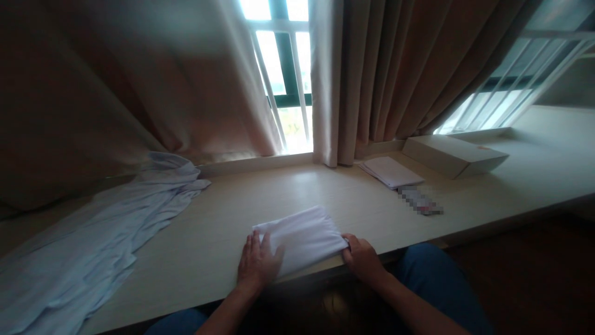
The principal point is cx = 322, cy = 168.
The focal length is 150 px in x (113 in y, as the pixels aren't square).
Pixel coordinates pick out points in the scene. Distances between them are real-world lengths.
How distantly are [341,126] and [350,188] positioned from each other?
14.08 inches

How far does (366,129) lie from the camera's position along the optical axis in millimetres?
688

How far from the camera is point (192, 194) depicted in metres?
0.615

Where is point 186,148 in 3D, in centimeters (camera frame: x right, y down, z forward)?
(-61.2, -12.1, 66.4)

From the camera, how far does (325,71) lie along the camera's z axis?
501 millimetres

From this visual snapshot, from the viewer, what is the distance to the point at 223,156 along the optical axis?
769 millimetres

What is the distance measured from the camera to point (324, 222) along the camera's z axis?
1.465 feet

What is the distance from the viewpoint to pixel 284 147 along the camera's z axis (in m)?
0.841

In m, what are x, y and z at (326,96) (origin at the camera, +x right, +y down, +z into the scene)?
(0.014, -0.361, 0.551)

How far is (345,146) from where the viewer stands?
682mm

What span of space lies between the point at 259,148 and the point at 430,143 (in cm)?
88.4

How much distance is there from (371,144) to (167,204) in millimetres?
930

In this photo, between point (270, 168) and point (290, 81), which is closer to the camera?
point (290, 81)

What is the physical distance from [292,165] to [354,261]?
0.592 metres

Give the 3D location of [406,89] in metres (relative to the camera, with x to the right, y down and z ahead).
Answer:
(0.387, -0.487, 0.677)

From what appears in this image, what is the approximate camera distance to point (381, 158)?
29.87 inches

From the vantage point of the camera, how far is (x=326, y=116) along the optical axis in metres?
0.602

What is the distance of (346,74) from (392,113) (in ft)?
1.303

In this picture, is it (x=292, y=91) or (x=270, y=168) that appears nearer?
(x=292, y=91)

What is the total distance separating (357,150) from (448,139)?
543mm
